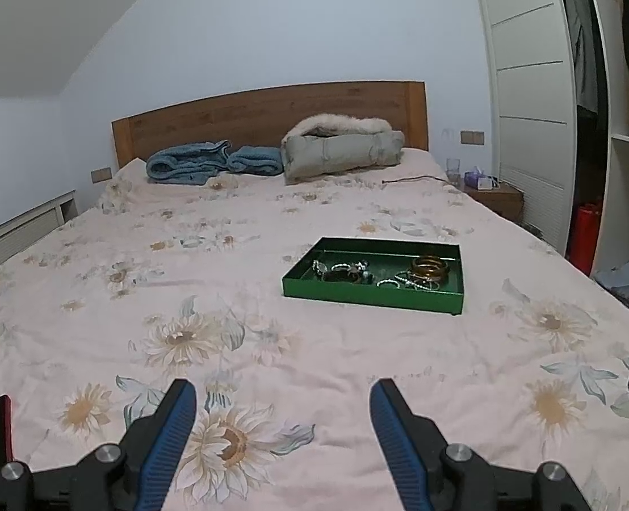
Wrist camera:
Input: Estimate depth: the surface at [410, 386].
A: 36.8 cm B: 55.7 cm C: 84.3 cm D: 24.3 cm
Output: A
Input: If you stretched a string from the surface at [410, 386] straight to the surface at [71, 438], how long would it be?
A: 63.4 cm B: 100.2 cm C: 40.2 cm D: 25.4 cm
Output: C
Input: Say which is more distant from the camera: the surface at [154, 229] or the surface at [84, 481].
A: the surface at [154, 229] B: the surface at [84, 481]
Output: A
